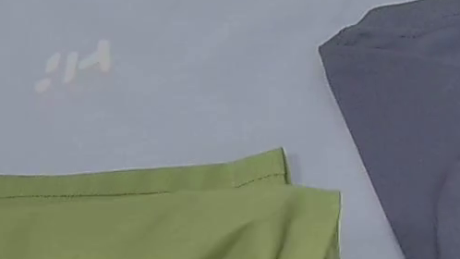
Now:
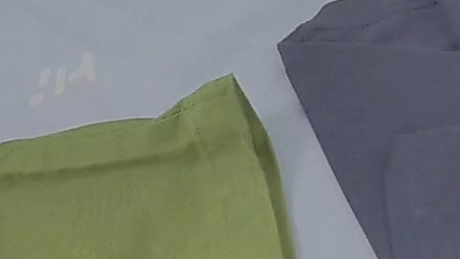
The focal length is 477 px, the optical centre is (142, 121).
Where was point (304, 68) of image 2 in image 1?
[348, 76]
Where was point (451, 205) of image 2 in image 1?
out of view
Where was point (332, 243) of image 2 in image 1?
out of view
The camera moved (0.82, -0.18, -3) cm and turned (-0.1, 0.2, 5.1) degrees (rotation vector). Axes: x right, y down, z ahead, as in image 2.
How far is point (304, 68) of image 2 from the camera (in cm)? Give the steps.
In image 1: (348, 76)
Lens distortion: too large to triangulate
Depth by eye ≈ 23.9 cm
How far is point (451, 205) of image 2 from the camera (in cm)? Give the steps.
In image 1: out of view, so can't triangulate
Depth by eye ≈ 16.4 cm
